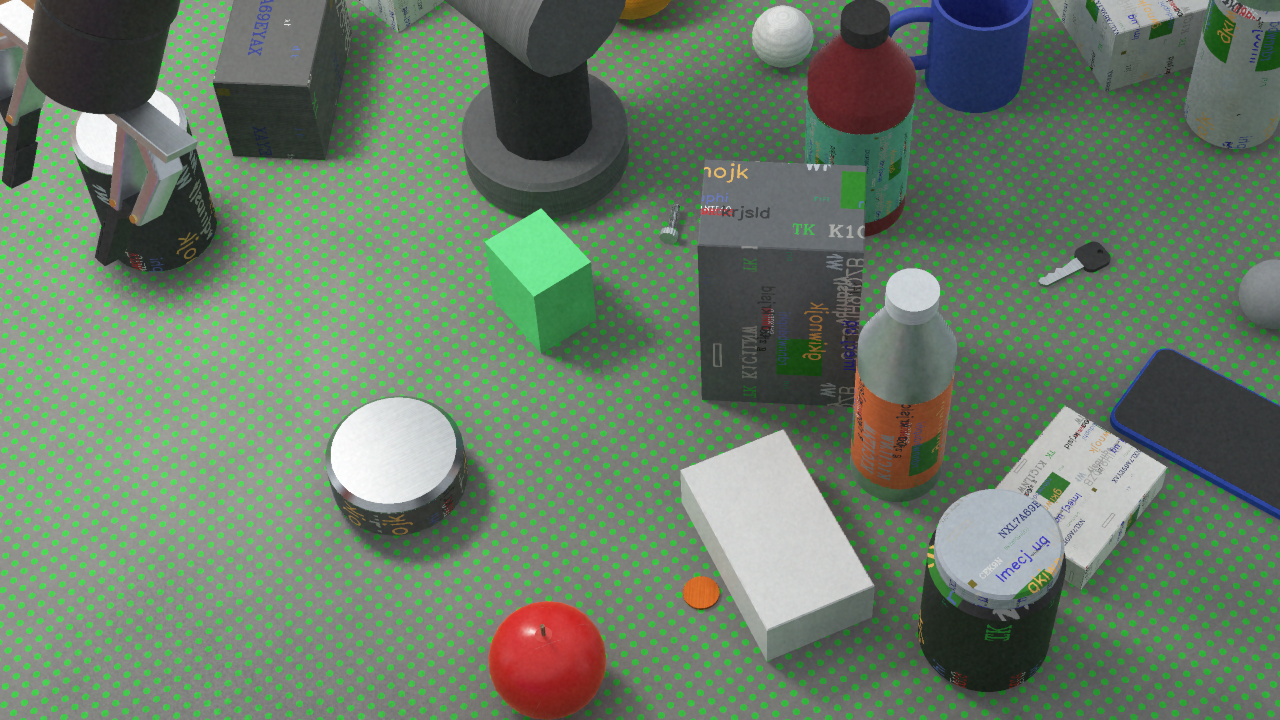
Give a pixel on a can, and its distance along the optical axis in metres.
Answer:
[396, 465], 1.408 metres

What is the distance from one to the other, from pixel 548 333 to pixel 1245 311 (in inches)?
17.47

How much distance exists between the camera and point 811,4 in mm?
1660

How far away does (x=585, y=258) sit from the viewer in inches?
57.43

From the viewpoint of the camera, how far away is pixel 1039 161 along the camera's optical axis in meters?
1.570

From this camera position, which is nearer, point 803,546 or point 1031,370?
point 803,546

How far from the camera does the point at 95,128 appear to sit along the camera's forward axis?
1473 millimetres

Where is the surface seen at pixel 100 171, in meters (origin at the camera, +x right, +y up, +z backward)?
(-0.340, 0.119, -1.457)

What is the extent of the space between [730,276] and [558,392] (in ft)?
0.566

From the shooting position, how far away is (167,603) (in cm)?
139.9

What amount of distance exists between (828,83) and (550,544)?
334 mm

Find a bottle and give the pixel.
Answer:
(903, 391)

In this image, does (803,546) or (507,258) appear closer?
(803,546)

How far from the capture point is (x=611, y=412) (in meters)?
1.466

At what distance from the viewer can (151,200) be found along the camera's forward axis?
1207mm

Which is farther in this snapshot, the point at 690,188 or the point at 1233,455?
the point at 690,188

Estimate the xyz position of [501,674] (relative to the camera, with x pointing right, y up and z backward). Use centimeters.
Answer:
(-7.8, -17.8, -131.1)

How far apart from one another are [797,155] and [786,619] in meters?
0.381

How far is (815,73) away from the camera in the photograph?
1450 mm
